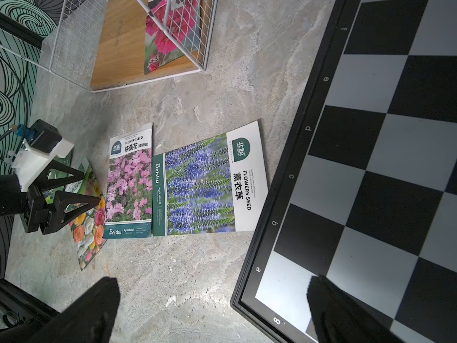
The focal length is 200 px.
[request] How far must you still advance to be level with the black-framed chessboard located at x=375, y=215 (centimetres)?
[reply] ~4.9 cm
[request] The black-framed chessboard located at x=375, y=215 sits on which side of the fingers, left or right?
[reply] right
